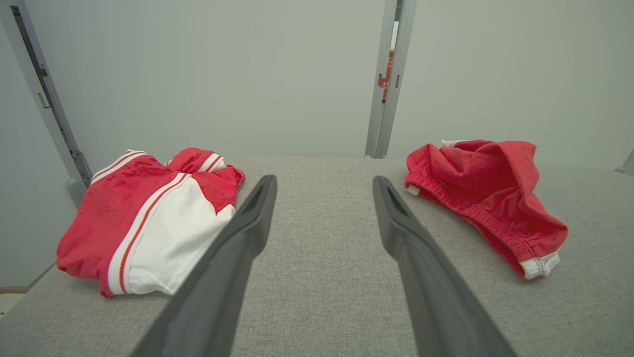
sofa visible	No.
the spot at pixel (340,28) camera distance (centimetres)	63.9
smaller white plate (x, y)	Not in view.
